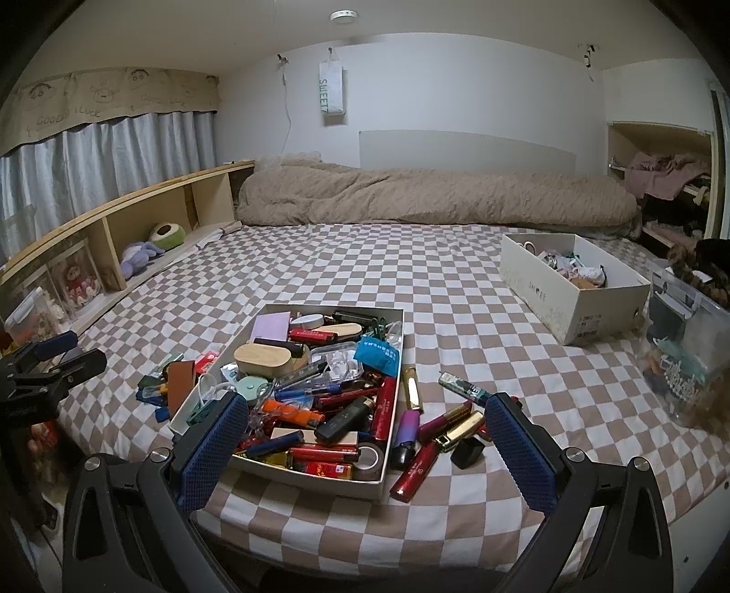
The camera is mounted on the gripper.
Estimate depth: the spot at pixel 544,113.
=> Roughly 94.0 cm.
Of the two, the white shoebox @ 593,315 and the purple tube @ 407,429, which one is farther back?
=> The white shoebox.
From the viewpoint of this shot, is the green lighter @ 463,388 under 18 cm away? Answer yes or no.
=> No.
As seen in the photo, which lies farther from the camera: the black cap @ 468,453 or the brown leather sleeve @ 179,382?
=> The brown leather sleeve.
Depth reading at the spot at pixel 216,194?
=> Roughly 112.9 cm.
